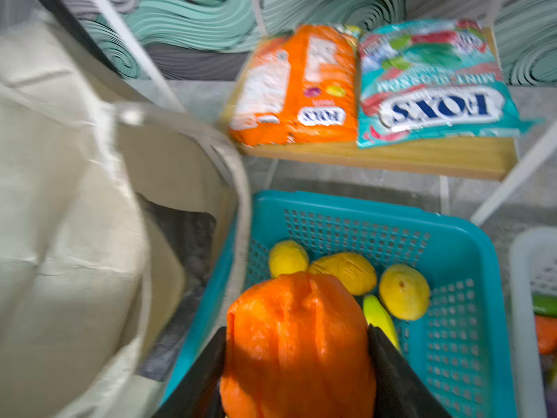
how far apart point (199, 333) and point (414, 199)
Answer in cm. Digits only.
33.1
how far away is point (78, 273) from point (494, 130)
Answer in cm. Digits only.
49.8
Not the pixel distance, the real one: how far is point (474, 46) from point (540, 330)? Answer in cm. Digits only.
26.6
depth of point (494, 130)
Answer in cm. Digits only.
17.5
